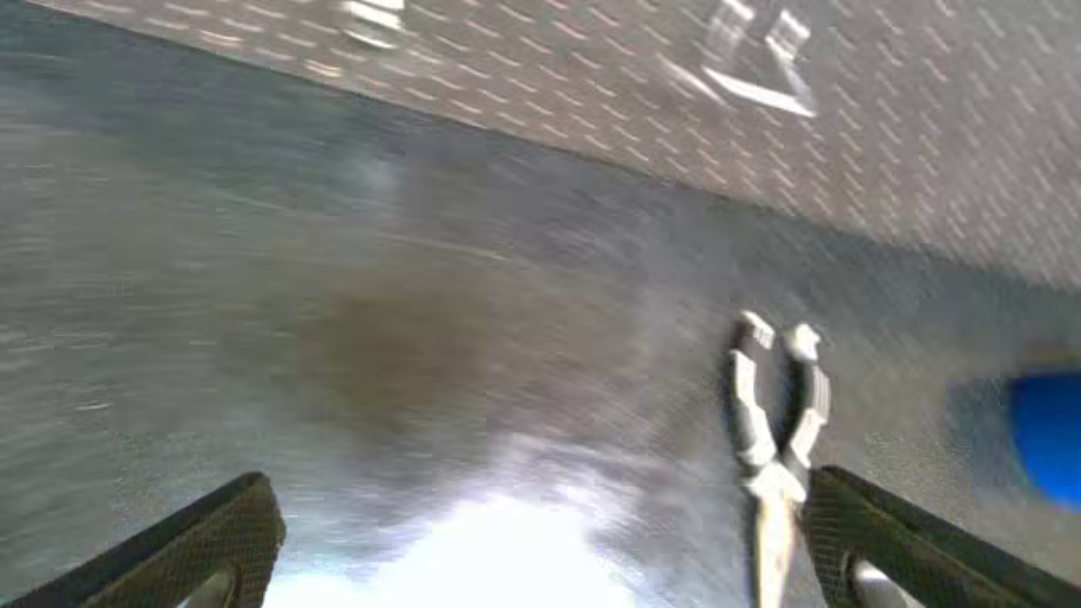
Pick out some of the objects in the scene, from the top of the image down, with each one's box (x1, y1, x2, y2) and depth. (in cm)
1. textured metal plate: [41, 0, 1081, 284], 27.9 cm
2. textured metal plate: [0, 2, 1081, 608], 28.7 cm
3. metal pliers: [730, 311, 829, 608], 29.7 cm
4. blue plastic object: [1012, 373, 1081, 508], 34.7 cm

